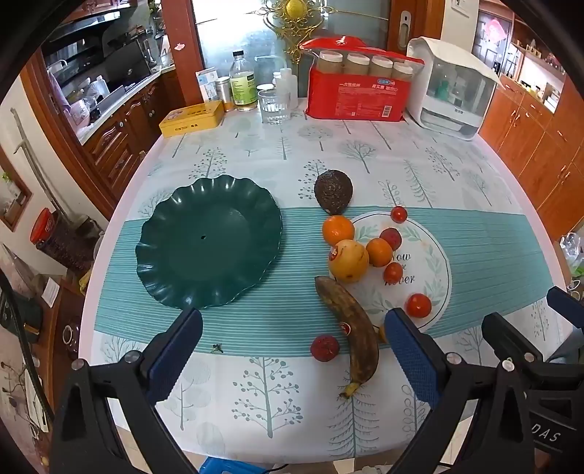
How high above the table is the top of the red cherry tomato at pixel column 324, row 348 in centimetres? 2.4
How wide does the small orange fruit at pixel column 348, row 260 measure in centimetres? 5.0
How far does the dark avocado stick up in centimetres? 5.6
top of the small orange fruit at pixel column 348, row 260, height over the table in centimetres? 5.4
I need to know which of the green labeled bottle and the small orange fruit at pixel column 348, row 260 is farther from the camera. green labeled bottle
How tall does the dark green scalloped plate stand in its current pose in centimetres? 2.2
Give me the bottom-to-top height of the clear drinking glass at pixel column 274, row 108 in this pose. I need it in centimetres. 8.0
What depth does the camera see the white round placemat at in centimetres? 30.4
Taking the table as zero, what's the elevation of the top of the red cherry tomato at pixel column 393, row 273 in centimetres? 2.3
